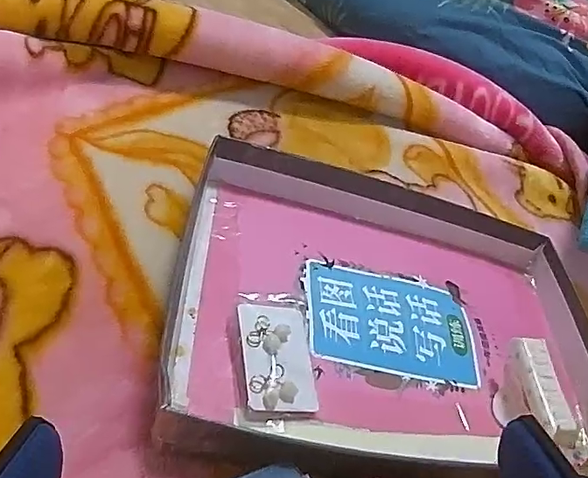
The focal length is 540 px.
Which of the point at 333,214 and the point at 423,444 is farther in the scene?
the point at 333,214

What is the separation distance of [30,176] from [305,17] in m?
0.607

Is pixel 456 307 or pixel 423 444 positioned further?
pixel 456 307

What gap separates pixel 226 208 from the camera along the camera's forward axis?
384 mm

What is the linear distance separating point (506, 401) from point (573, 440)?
0.053 meters

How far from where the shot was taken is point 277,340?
0.944 feet

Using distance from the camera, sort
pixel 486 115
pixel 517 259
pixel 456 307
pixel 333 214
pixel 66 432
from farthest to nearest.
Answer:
pixel 486 115 → pixel 517 259 → pixel 333 214 → pixel 456 307 → pixel 66 432

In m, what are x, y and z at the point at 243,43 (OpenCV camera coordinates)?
(-0.046, -0.184, 0.481)

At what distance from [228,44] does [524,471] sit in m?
0.457

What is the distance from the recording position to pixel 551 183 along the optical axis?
1.911ft

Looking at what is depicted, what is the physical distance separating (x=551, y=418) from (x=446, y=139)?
1.186 feet

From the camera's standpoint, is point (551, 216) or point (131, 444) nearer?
point (131, 444)

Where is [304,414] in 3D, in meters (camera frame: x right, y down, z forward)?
(0.006, 0.092, 0.273)

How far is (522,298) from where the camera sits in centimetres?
42.9

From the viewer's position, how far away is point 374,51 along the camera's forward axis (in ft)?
1.918

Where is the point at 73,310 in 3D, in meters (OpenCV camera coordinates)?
(-0.123, 0.038, 0.280)

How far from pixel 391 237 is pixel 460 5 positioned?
42.4cm

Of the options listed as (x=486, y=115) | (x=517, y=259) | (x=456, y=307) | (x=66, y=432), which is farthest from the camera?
(x=486, y=115)

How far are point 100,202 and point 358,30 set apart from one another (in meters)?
0.513

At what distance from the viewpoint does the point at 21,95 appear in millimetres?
395

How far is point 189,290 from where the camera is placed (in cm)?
31.5

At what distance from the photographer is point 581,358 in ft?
1.207

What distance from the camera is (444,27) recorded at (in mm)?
653
